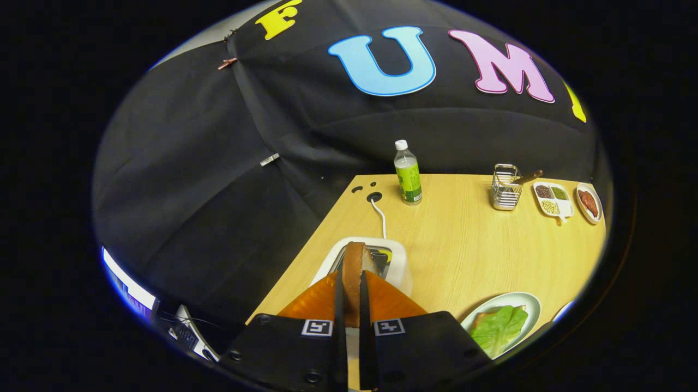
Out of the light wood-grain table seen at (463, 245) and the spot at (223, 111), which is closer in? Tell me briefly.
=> The light wood-grain table seen at (463, 245), by the look of it.
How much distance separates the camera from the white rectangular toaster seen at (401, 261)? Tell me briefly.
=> I'd say 8.7 in.
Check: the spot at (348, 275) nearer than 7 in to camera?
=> yes
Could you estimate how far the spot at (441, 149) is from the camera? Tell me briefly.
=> Close to 22.2 in.
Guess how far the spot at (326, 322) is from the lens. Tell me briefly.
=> It's about 2.6 in away.
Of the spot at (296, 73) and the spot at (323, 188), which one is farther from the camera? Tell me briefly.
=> My answer is the spot at (323, 188).
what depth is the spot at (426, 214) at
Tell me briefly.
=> I'd say 19.6 in.
